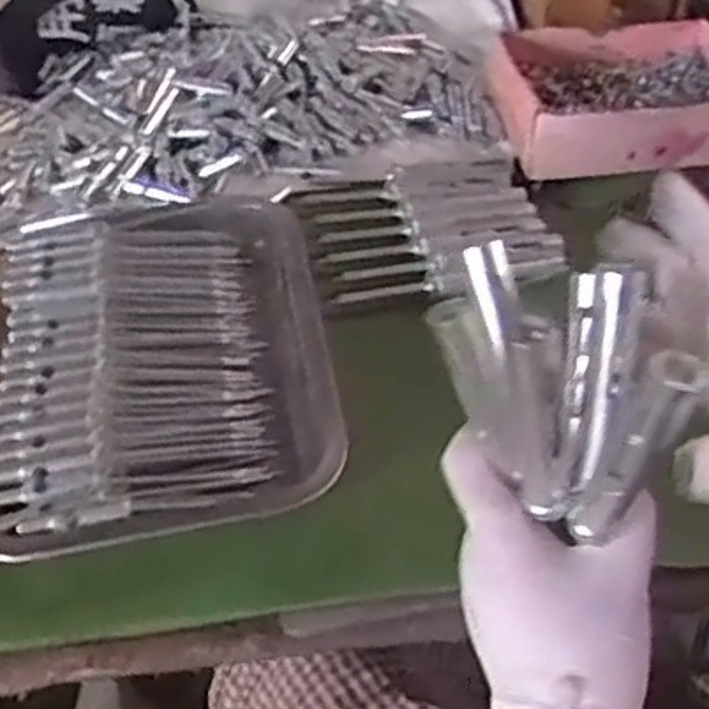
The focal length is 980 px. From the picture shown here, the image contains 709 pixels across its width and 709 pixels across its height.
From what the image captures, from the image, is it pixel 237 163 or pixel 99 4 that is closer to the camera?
pixel 237 163

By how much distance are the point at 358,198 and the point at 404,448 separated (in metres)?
0.22

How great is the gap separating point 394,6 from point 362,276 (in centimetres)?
35.6

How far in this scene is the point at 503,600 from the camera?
1.232 feet

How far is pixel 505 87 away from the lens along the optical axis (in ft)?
2.40

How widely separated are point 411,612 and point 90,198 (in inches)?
15.47

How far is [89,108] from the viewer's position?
74.9 cm

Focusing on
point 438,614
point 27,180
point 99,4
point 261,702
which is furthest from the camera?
point 99,4

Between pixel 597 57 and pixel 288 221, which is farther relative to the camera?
pixel 597 57

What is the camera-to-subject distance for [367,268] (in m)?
0.63

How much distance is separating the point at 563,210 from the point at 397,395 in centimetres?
20.6

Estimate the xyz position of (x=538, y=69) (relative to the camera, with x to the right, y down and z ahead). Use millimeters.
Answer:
(143, -222, 757)

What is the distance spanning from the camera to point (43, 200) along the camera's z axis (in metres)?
0.71

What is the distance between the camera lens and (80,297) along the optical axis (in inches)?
22.40

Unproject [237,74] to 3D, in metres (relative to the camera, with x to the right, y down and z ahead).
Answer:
(-0.090, -0.216, 0.756)

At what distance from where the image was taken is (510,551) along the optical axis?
37.3cm

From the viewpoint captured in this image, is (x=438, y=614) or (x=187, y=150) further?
(x=187, y=150)

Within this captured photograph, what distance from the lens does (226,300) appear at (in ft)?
1.98

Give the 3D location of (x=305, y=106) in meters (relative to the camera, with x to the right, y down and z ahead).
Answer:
(-0.037, -0.190, 0.750)

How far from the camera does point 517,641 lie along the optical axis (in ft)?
1.22

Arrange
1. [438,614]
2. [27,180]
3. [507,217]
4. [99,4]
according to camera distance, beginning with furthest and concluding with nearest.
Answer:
[99,4] > [27,180] > [507,217] > [438,614]

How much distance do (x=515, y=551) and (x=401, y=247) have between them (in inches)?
12.17

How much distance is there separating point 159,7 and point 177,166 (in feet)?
0.74
